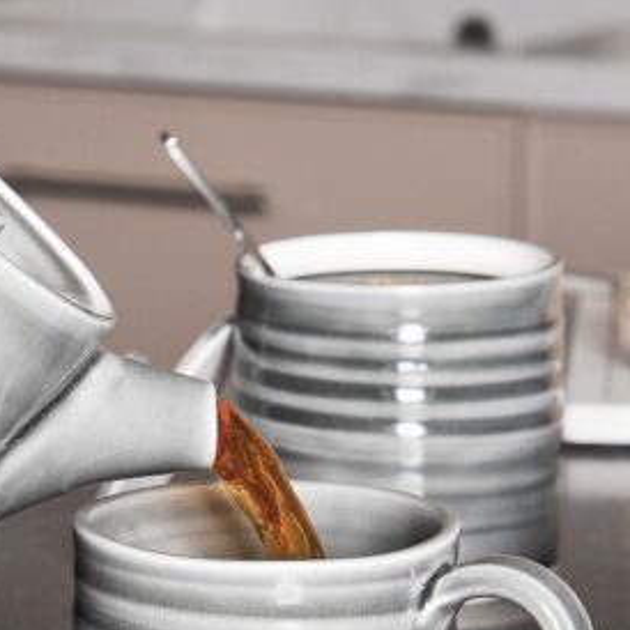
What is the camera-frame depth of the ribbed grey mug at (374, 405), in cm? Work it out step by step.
Edges: (178, 369), (562, 369)
Physical size across the view ≈ 14.5 cm
Size in the image = 562 - 178 = 384 px
Focal length ≈ 2640 px
Depth = focal length · physical size / size in the image = 2640 · 14.5 / 384 = 99.7 cm
